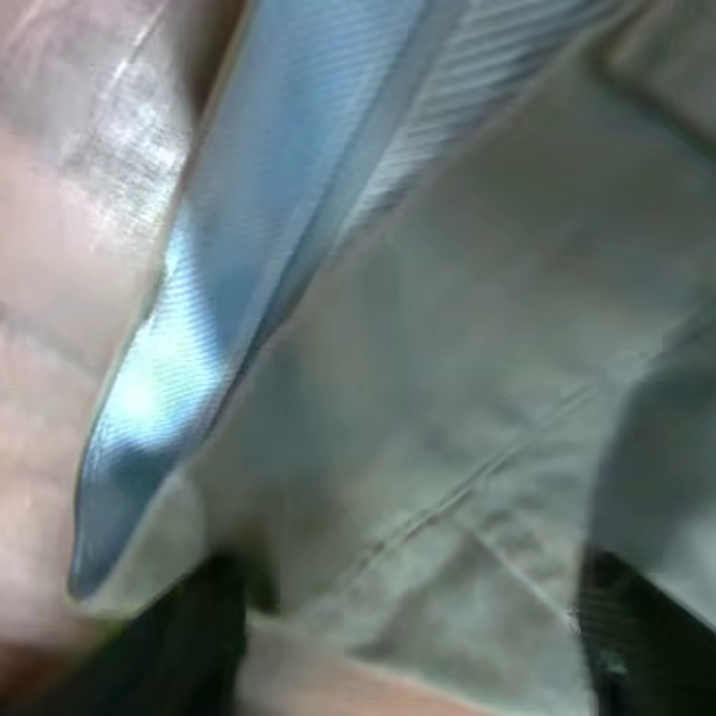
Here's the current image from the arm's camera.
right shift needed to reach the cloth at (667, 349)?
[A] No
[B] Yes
B
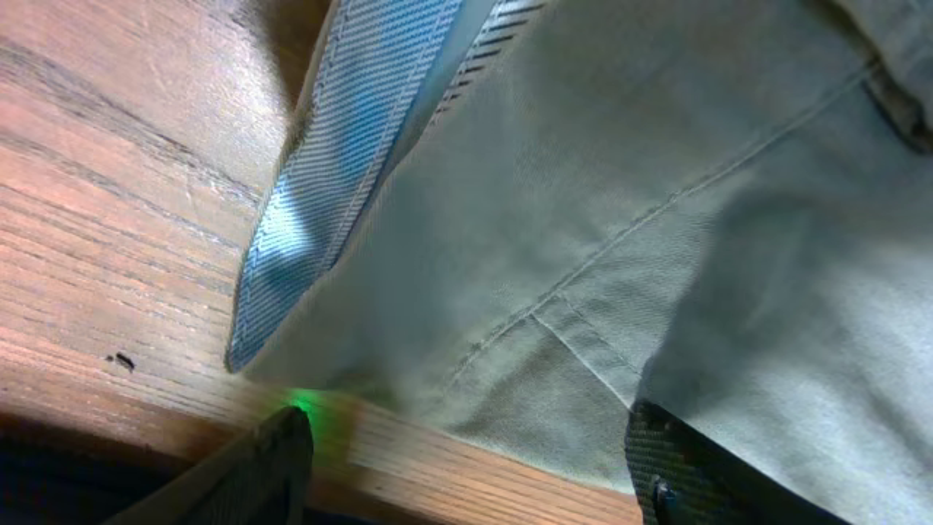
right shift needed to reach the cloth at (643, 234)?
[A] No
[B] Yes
B
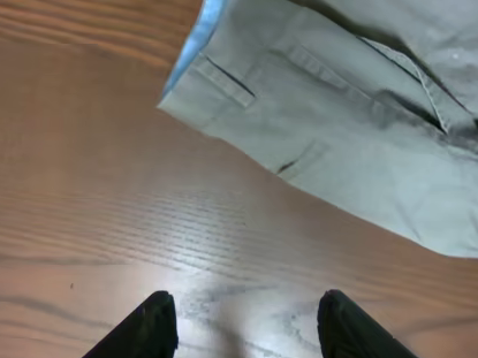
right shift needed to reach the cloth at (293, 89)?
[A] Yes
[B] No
A
